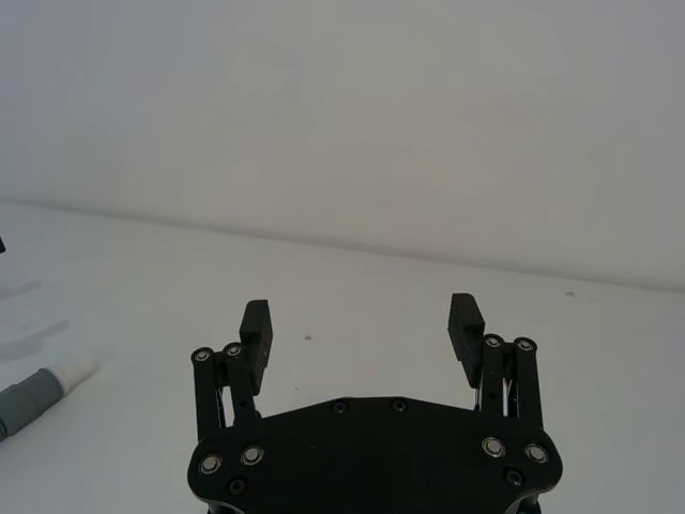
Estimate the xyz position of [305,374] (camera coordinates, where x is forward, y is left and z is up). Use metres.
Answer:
(0.303, 0.028, -0.085)

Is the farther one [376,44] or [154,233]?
[154,233]

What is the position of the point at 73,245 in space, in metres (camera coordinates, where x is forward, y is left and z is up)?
(0.454, 0.295, 0.012)

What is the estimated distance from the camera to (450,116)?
384 mm

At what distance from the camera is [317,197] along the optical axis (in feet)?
1.504

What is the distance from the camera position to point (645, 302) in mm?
395

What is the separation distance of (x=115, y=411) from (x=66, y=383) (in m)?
0.047

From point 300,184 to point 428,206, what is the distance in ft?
0.455

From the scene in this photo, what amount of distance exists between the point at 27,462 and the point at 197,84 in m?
0.349

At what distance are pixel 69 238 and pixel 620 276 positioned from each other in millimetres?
594

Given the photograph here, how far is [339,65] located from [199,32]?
14.1cm

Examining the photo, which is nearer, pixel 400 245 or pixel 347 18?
pixel 347 18

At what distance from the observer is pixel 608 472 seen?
23.8 cm

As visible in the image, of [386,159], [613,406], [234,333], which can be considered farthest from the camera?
[386,159]

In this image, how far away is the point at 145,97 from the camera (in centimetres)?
44.7

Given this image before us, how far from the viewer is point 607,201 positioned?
1.287 ft

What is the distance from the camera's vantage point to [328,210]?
0.464m

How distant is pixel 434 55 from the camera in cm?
36.0

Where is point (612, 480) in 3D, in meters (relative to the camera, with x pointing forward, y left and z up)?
(0.234, -0.151, -0.126)

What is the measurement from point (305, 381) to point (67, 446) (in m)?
0.149

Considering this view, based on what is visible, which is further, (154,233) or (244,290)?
(154,233)

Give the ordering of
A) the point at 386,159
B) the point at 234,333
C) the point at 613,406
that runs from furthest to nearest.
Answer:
1. the point at 386,159
2. the point at 234,333
3. the point at 613,406

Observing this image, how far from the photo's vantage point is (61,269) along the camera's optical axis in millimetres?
412
